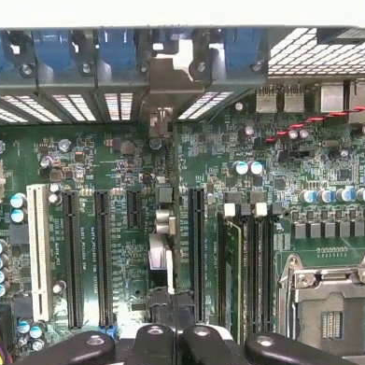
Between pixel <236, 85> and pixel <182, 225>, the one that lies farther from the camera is pixel <182, 225>.
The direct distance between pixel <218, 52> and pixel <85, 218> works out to 15 cm.
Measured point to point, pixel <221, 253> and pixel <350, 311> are 10 cm apart.
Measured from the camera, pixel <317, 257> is 26 cm away.
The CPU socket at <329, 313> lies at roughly 26 cm from the camera.
